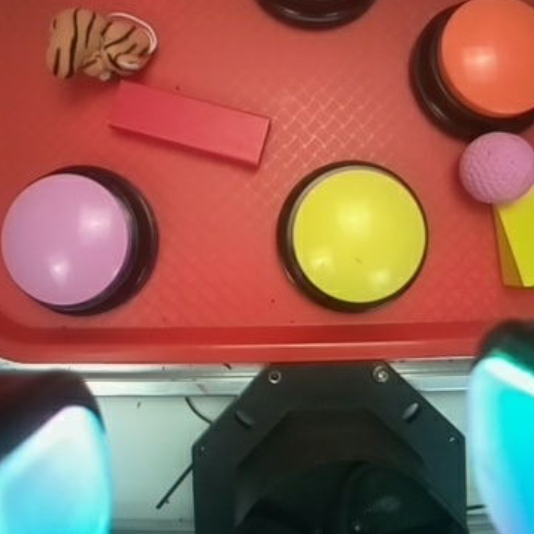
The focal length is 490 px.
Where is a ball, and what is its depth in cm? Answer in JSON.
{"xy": [497, 169], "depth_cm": 26.4}
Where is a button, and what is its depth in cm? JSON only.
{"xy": [69, 240], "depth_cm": 25.6}
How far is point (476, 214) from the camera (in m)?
0.30
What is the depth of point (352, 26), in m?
0.30
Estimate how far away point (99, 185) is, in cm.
26.3
